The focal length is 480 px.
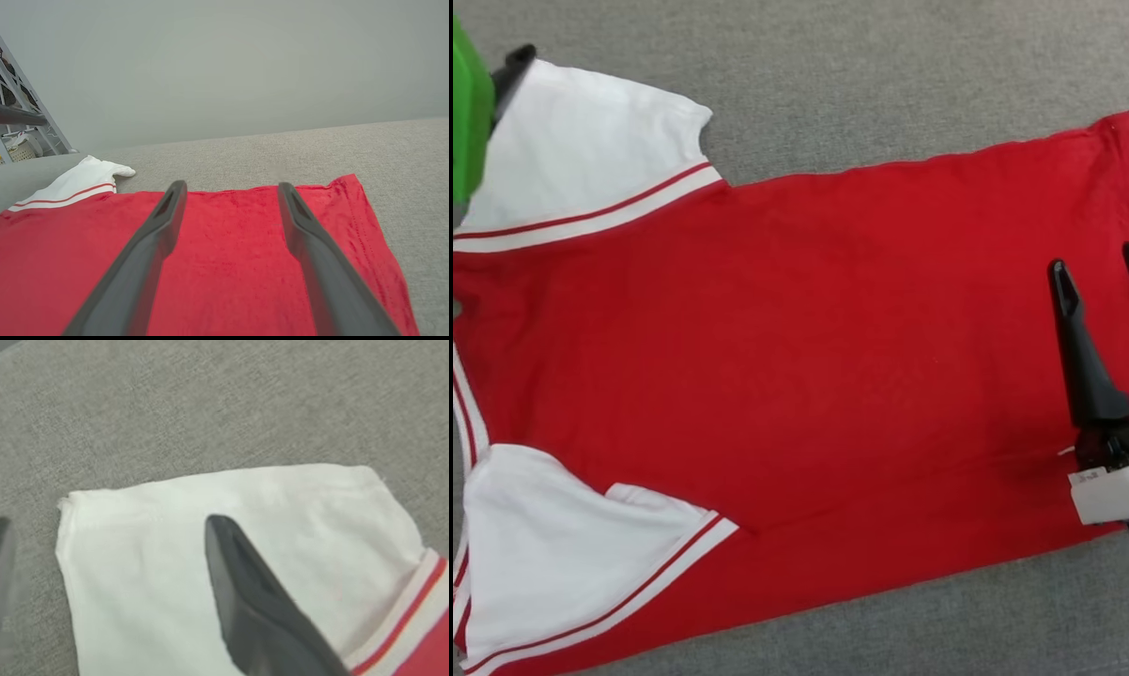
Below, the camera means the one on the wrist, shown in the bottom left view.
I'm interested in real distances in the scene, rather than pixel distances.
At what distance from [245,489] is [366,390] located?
0.068m

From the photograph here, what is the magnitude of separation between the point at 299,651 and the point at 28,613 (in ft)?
0.395

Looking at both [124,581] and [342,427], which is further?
[342,427]

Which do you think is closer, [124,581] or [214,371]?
[124,581]

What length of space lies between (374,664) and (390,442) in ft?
0.282

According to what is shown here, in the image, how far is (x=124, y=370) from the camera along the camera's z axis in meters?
0.206

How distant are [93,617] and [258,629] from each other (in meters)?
0.103

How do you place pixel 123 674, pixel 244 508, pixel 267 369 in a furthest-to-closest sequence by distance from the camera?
1. pixel 267 369
2. pixel 244 508
3. pixel 123 674

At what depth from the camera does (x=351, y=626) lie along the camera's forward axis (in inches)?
7.36

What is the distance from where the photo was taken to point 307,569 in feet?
0.623

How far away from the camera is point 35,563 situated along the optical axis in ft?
0.563

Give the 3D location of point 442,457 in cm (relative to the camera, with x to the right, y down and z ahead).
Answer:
(8.2, -2.0, 21.3)

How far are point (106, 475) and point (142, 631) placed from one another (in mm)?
63

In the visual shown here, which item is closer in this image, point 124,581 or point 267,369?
point 124,581

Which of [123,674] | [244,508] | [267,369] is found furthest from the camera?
[267,369]

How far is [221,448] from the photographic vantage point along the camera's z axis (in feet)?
0.654

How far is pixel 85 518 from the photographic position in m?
0.180

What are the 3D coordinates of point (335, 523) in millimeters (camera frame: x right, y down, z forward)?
(40, 6, 197)

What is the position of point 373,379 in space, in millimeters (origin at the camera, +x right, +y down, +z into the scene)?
(59, -53, 219)

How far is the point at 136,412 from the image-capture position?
19.9cm

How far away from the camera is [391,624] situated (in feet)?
0.610

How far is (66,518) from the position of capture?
0.178 metres

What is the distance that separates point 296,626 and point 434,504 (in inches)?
5.60
